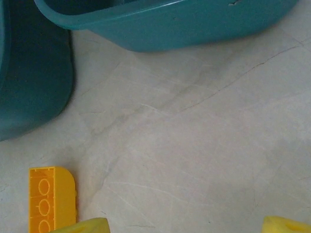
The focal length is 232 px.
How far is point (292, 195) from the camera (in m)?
0.129
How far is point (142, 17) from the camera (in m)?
0.103
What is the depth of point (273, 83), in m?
0.137
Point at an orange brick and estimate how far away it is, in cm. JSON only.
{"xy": [51, 200], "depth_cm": 18.3}
